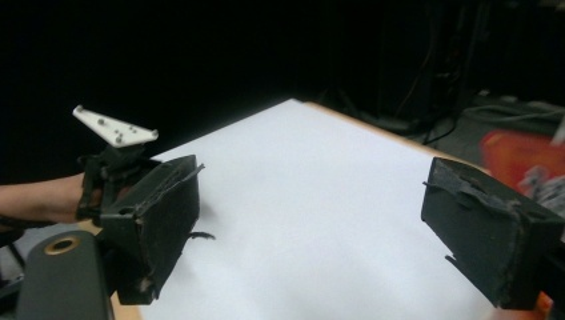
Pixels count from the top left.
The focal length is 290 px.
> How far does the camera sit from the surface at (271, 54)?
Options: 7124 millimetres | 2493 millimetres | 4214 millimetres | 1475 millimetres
1475 millimetres
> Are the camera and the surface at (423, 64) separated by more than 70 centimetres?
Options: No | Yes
Yes
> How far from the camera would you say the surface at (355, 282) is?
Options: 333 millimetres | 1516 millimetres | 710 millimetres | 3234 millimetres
333 millimetres
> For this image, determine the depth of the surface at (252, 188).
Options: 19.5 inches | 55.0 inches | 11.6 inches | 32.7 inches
19.5 inches
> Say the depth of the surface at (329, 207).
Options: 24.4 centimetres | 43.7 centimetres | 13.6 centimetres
43.7 centimetres
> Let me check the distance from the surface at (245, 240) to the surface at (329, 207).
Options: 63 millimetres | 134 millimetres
134 millimetres
